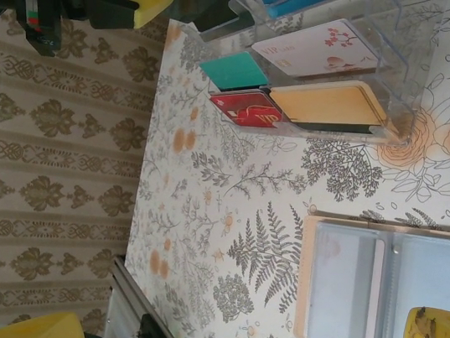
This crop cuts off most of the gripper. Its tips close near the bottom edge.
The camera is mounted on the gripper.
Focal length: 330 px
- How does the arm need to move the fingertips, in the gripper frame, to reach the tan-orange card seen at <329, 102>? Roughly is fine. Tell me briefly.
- It's 6 cm right, 4 cm up and 16 cm forward.
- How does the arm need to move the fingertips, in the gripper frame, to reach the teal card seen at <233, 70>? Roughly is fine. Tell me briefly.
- It's 0 cm left, 5 cm up and 24 cm forward.
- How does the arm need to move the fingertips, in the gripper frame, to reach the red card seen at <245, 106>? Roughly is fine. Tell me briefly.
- It's 1 cm right, 2 cm up and 25 cm forward.
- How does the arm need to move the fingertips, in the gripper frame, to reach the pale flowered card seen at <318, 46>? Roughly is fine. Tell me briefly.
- It's 5 cm right, 7 cm up and 16 cm forward.
